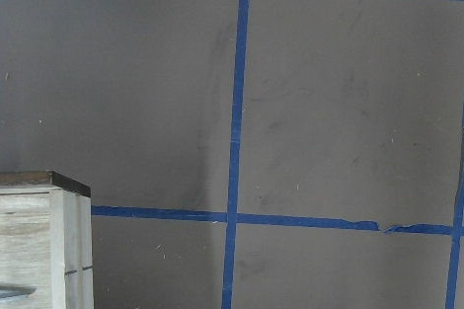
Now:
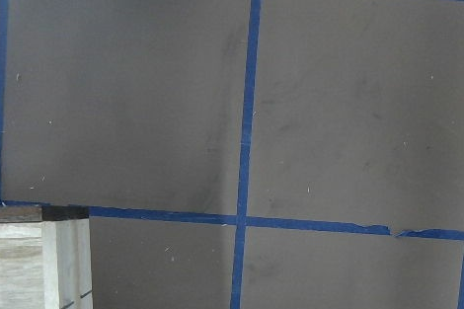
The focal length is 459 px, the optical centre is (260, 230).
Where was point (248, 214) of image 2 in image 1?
[238, 211]
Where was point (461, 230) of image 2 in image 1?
[448, 225]
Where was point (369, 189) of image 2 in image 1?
[358, 185]
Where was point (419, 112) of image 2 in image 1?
[405, 108]
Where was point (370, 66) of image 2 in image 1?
[357, 64]
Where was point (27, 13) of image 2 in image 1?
[15, 12]
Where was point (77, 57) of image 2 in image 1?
[66, 57]
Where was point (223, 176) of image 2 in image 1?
[213, 173]
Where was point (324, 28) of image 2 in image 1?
[311, 26]
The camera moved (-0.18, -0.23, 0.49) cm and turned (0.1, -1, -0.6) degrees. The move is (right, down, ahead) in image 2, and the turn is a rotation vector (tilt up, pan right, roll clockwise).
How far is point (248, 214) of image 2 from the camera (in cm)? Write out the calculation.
Match in image 1: (238, 211)
Lens distortion: small
Without the rotation = (238, 211) rotated by (-0.1, 1, 0.6) degrees = (246, 212)
Disparity in x = 246 - 248 = -2 px, too small to triangulate
Depth by eye ≈ 46.5 cm
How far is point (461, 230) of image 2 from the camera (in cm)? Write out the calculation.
Match in image 1: (448, 225)
Lens distortion: small
Without the rotation = (448, 225) rotated by (-0.1, 1, 0.6) degrees = (457, 228)
Disparity in x = 457 - 461 = -4 px, too small to triangulate
Depth by eye ≈ 47.6 cm
